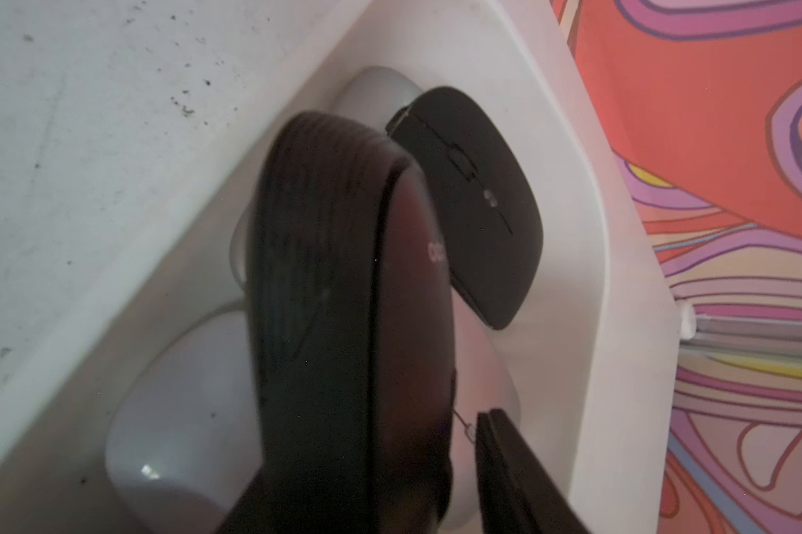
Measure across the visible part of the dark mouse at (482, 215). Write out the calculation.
Actual size ~ 10.2 cm
Edge pixels: (429, 90), (520, 305)
Size in the image = sqrt((520 - 429)**2 + (305 - 90)**2) = 233 px
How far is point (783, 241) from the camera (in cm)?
38.3
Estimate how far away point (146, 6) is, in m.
0.118
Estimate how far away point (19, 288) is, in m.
0.093
